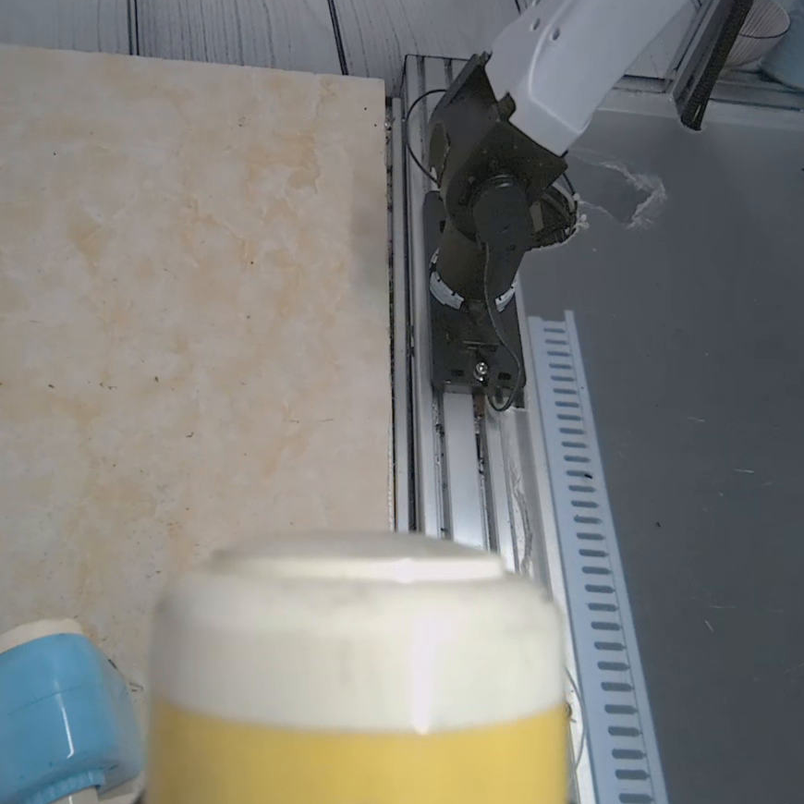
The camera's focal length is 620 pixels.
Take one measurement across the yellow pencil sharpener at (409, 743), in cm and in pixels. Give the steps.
True span ≈ 4.3 cm
Edge pixels: (149, 743), (568, 743)
Span in pixels = 568 − 149 = 419 px
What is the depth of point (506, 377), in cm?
45.6
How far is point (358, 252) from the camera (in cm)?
51.9
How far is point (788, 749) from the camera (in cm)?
34.9
